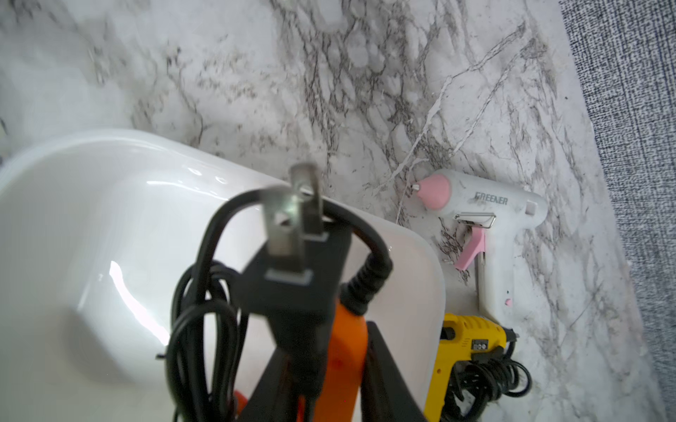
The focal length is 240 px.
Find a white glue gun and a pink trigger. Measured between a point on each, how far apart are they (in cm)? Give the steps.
White glue gun: pixel (501, 210), depth: about 23.3 cm
Pink trigger: pixel (475, 247), depth: about 24.3 cm
Difference across the image: about 4.1 cm
Depth difference = 24.3 - 23.3 = 1.0 cm
Total distance = sqrt(difference across the image^2 + depth difference^2) = sqrt(4.1^2 + 1.0^2) = 4.2 cm
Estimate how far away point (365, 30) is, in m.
0.221
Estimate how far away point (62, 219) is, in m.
0.145
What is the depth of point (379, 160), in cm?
22.5
